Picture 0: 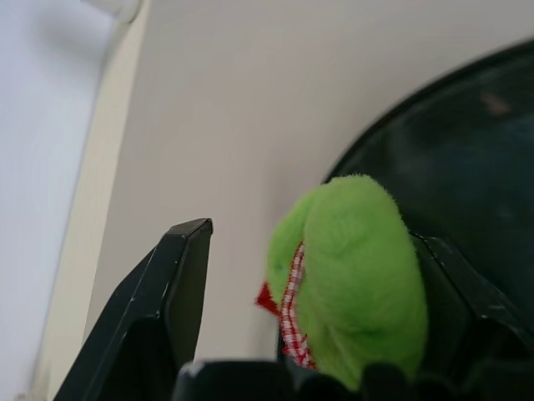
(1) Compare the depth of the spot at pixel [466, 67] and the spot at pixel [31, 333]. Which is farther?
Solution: spot at pixel [31, 333]
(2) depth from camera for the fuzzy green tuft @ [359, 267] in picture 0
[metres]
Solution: 0.071
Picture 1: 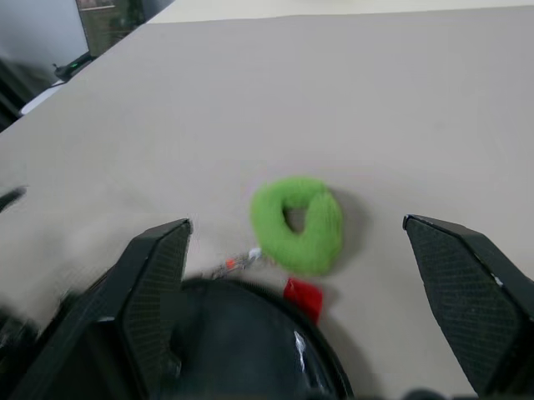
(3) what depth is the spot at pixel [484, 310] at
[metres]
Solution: 0.069
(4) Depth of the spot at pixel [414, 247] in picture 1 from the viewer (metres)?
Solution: 0.102
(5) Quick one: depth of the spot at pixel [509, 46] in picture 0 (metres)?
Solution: 0.111
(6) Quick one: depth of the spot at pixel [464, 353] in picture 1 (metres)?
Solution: 0.075
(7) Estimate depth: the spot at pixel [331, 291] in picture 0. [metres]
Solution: 0.073
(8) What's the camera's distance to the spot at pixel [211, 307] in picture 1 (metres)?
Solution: 0.199
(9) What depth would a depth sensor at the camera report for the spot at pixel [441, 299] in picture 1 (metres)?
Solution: 0.086
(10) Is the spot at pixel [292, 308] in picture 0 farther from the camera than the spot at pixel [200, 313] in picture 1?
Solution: no
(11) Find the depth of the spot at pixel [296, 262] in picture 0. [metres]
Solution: 0.099
